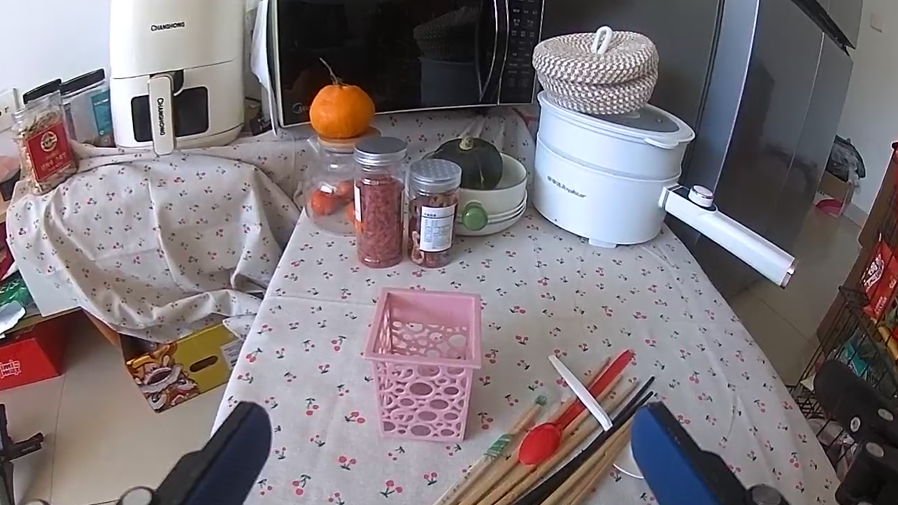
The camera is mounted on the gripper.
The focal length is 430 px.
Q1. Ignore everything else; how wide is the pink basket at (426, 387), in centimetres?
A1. around 6.8 centimetres

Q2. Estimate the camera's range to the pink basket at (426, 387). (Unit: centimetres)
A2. around 29.1 centimetres

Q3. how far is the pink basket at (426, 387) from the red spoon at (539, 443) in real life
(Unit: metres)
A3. around 0.110 metres

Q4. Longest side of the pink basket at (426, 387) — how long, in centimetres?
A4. around 11.8 centimetres

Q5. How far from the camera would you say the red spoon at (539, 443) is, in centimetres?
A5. around 32.4 centimetres

